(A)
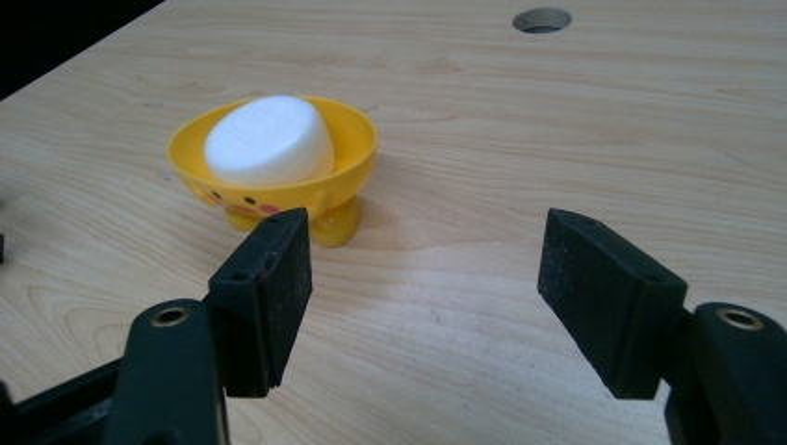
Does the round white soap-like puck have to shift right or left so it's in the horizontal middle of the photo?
Right

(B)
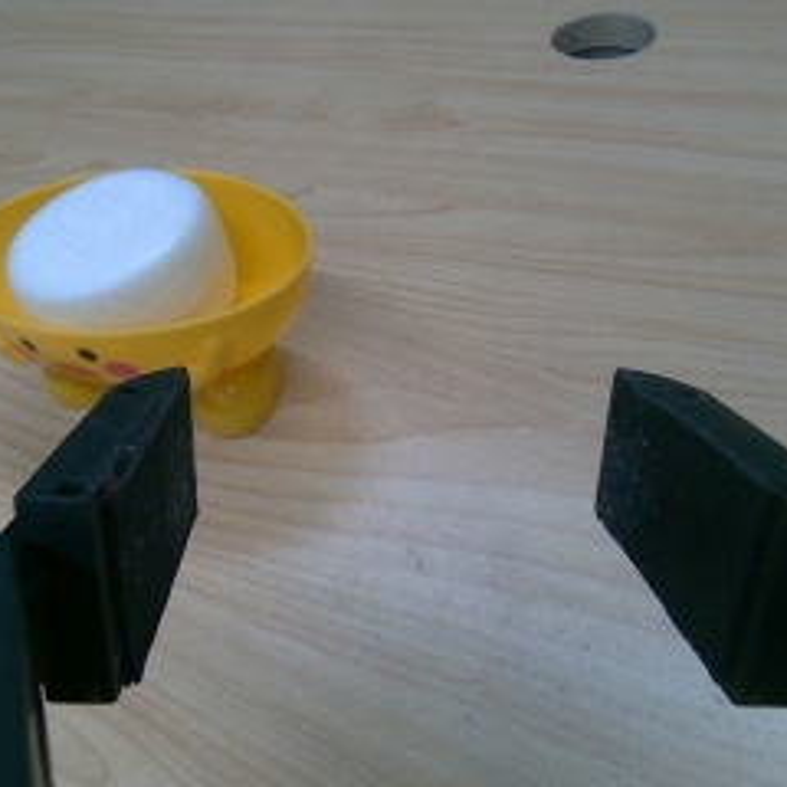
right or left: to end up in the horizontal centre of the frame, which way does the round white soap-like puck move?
Right

